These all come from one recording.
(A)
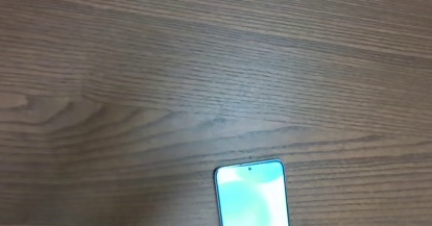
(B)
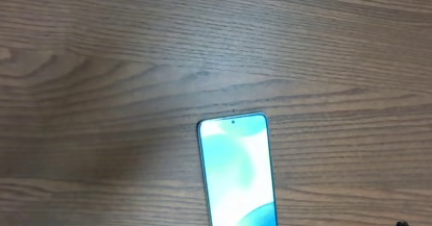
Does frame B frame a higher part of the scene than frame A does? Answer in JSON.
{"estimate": "no"}

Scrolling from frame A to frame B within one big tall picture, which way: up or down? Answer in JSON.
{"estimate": "down"}

